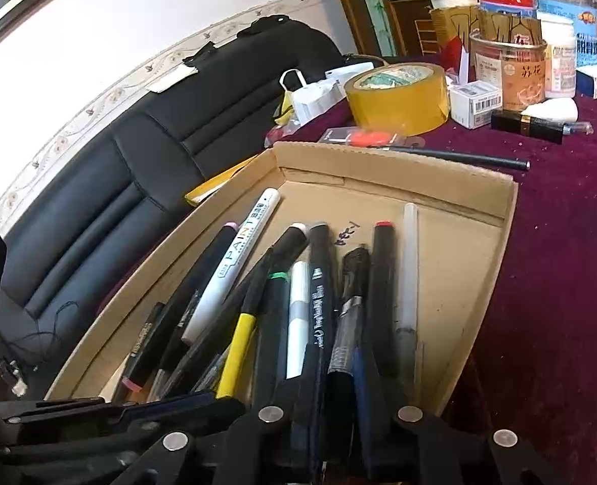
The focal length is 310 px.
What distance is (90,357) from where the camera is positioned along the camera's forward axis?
0.18m

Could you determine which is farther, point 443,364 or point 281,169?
point 281,169

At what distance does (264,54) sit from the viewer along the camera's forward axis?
3.645 feet

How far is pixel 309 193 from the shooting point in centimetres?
25.6

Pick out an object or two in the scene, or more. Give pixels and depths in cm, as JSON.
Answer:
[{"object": "black marker", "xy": [318, 277], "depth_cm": 16.9}, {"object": "black pen", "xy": [347, 322], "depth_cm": 14.0}]

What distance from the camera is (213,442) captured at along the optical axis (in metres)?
0.07

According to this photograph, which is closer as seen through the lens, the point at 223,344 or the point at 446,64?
the point at 223,344

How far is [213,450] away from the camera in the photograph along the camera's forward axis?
0.07 m

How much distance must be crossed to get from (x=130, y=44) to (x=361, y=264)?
1369 millimetres

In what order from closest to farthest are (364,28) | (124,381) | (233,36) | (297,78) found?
1. (124,381)
2. (297,78)
3. (233,36)
4. (364,28)

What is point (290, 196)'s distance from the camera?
0.27 meters

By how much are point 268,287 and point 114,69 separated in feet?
4.27

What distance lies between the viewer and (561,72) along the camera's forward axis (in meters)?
0.22

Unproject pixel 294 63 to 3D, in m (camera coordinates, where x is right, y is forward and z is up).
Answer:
(-0.038, 1.168, 0.762)

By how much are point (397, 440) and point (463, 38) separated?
15.19 inches

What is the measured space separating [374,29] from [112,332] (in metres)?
1.77

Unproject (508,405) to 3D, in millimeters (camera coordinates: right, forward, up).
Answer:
(92, 100, -71)

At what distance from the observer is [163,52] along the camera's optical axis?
1045mm
